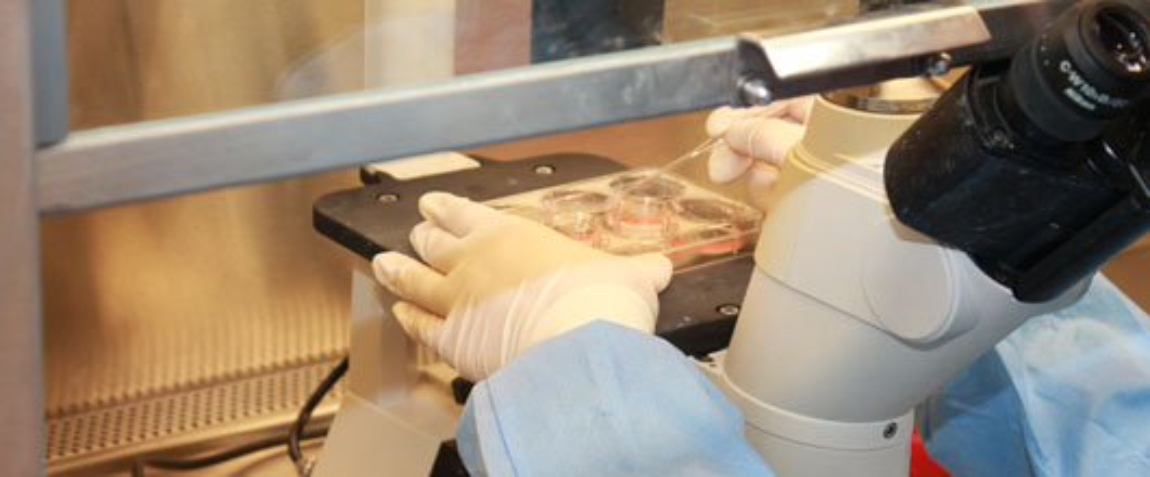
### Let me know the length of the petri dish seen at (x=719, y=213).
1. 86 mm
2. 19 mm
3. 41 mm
3. 41 mm

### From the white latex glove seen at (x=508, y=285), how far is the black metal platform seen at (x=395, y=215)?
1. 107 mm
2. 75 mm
1. 107 mm

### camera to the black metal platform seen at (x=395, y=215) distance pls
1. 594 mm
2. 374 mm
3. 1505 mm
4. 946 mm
4. 946 mm

